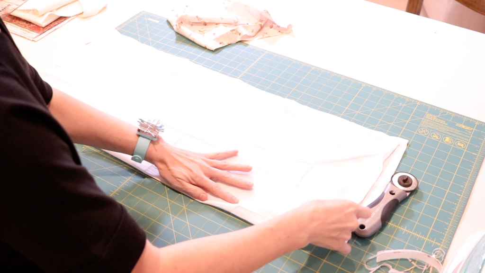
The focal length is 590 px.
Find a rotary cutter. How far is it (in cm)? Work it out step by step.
Position in the image: (387, 203)
Edge pixels: (359, 235), (410, 174)
Size in the image = √((410 − 359)² + (235 − 174)²) = 80 px
Real size ≈ 14.0 cm
Distance = focal length × real size / size in the image = 590 × 14.0 / 80 = 103.2 cm
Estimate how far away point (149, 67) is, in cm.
133.9
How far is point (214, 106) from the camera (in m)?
1.225
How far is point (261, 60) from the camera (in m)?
1.385
